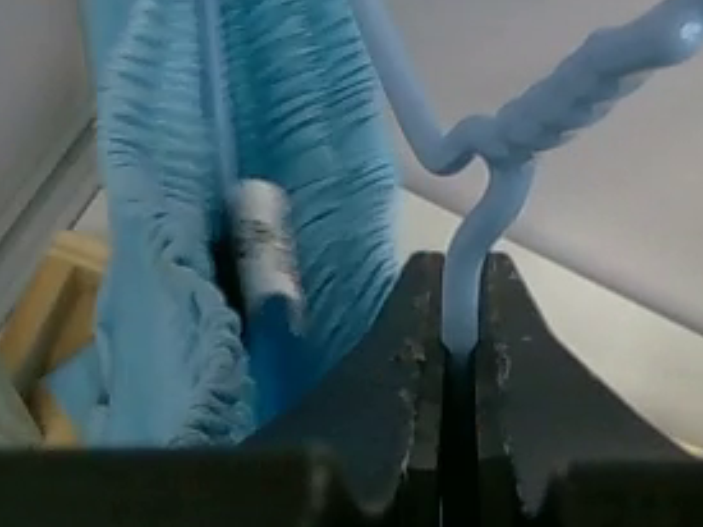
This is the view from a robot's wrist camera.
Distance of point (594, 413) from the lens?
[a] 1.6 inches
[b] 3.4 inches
[b]
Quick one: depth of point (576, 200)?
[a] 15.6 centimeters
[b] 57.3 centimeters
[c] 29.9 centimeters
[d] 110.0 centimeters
[b]
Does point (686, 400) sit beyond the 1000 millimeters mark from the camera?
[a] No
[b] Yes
[a]
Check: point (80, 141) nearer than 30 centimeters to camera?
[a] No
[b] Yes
[a]
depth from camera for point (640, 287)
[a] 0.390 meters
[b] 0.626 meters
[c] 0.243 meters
[b]
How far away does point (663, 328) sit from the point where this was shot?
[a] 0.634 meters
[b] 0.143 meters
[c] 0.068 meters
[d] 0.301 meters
[a]
